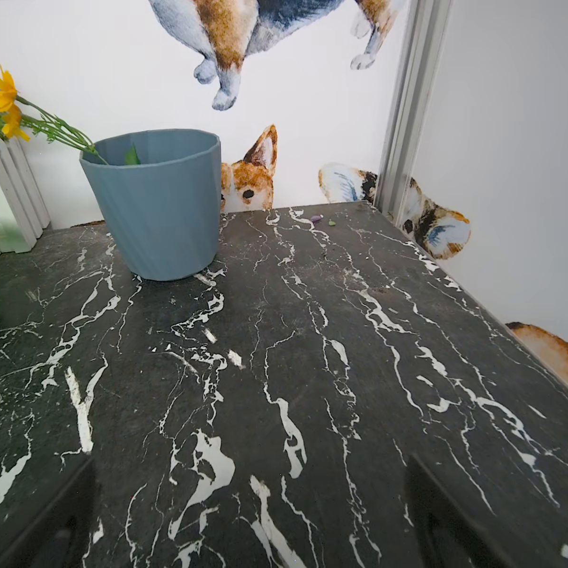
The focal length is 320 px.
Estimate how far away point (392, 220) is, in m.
0.518
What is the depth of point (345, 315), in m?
0.296
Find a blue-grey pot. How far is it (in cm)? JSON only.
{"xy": [160, 198], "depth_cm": 28.1}
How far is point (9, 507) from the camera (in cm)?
18.1
